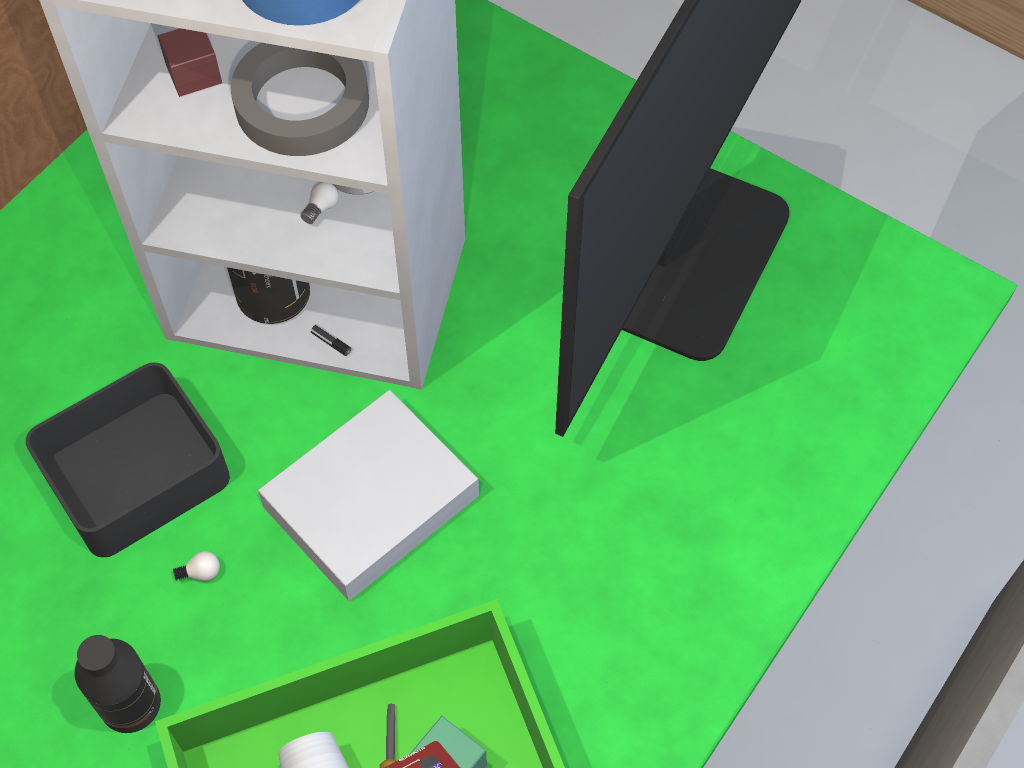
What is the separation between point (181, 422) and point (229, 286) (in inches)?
6.07

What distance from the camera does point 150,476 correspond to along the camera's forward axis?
1468mm

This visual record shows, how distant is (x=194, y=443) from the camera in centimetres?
148.6

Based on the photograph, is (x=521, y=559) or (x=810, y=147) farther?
(x=810, y=147)

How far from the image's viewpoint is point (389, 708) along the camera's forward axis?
4.431ft

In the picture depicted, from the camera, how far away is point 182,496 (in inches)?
56.21

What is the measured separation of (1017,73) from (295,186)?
1562mm

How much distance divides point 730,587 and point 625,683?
0.134m

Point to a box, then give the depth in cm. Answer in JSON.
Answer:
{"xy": [369, 494], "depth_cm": 142.1}

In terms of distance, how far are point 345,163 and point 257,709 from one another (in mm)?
465

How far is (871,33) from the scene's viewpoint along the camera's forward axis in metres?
2.600

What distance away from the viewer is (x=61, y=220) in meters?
1.616

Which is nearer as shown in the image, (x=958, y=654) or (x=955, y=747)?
(x=955, y=747)

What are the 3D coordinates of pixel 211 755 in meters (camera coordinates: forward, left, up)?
(1.338, 0.258, -0.319)

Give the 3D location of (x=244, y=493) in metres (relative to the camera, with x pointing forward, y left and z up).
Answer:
(1.463, 0.251, -0.103)

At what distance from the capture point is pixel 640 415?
150.5cm

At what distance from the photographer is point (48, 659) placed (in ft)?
4.538

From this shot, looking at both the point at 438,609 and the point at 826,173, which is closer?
the point at 438,609

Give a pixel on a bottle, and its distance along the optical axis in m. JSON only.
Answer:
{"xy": [116, 683], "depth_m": 1.266}
